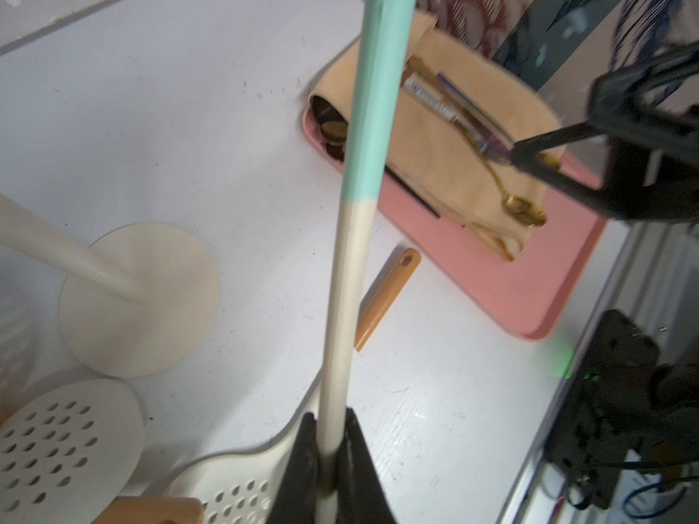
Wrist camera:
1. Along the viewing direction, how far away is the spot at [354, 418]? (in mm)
Maybe 89 mm.
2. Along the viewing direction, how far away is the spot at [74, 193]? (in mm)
Maybe 280 mm.
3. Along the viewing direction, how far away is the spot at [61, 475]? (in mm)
Maybe 184 mm.
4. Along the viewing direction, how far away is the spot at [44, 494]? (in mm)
Maybe 179 mm.
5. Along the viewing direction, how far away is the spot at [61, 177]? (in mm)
Maybe 281 mm.
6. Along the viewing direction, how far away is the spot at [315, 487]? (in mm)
Maybe 66 mm.
